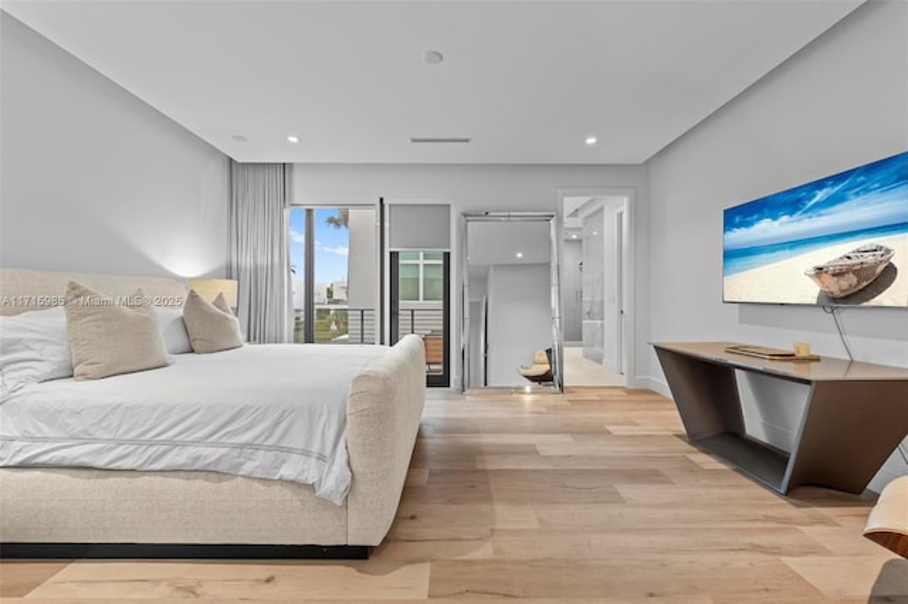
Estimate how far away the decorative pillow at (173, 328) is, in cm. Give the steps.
Endpoints: (167, 307), (179, 354)
Physical span ≈ 32.5 cm
Apparent span = sqrt((179 - 167)^2 + (354 - 307)^2) = 49 px
Focal length ≈ 400 px
Depth = focal length * physical span / apparent span = 400 * 32.5 / 49 = 265.3 cm
